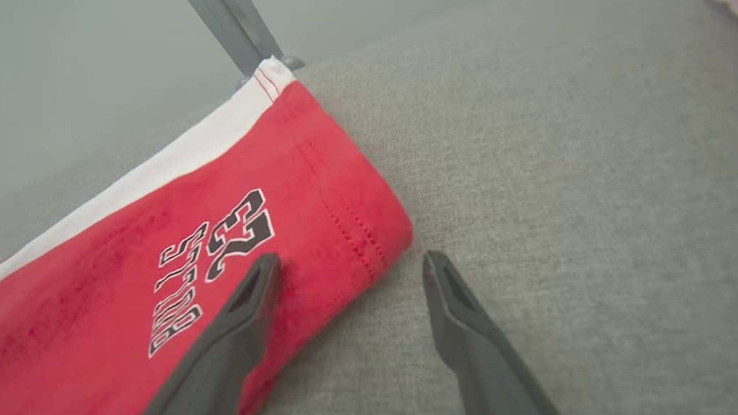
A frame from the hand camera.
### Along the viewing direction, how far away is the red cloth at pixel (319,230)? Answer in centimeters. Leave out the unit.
11.5

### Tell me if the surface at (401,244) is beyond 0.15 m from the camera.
no

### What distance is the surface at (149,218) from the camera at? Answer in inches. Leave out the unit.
6.5

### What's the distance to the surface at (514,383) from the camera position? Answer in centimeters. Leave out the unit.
6.3

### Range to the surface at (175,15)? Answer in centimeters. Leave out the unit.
47.5

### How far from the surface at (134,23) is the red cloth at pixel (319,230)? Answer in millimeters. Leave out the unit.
544

